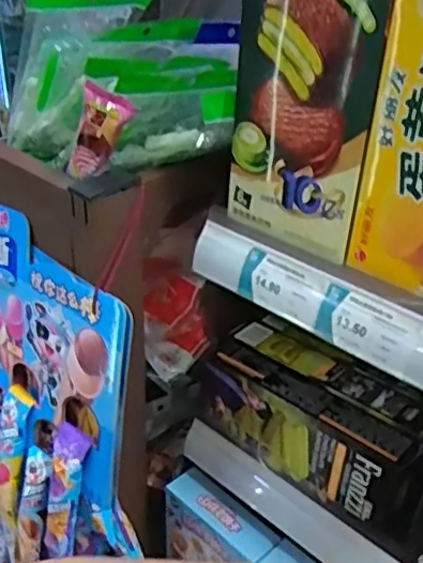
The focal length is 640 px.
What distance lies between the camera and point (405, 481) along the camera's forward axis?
0.51 metres

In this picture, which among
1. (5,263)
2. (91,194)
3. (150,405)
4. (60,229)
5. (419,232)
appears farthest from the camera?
(150,405)

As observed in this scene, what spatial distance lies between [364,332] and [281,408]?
14.9cm

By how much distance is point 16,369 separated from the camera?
0.64 meters

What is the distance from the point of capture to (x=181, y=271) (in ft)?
2.20

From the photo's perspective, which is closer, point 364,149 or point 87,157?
point 364,149

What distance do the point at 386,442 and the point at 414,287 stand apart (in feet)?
0.47

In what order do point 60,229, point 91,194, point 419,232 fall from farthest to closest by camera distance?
1. point 60,229
2. point 91,194
3. point 419,232

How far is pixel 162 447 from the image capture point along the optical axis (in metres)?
0.73

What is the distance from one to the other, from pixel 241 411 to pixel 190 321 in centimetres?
12.1

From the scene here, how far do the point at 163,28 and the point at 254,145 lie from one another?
0.495 feet

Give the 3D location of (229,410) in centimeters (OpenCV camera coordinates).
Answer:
(1.7, 12.2, 60.4)

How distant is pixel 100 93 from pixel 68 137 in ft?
0.42

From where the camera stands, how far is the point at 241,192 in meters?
0.50

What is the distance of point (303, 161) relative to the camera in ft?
1.49

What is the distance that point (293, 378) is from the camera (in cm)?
57.0

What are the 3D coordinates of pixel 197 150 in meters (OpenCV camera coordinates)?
(-0.012, -0.105, 0.522)

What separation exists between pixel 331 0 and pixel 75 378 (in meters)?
0.34

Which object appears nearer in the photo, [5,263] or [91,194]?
[91,194]

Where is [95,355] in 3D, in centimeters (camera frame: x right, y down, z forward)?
(-9.6, 6.2, 52.4)

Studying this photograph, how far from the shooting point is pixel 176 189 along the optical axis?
536mm

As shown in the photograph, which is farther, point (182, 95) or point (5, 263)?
point (5, 263)

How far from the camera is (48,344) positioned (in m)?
0.56
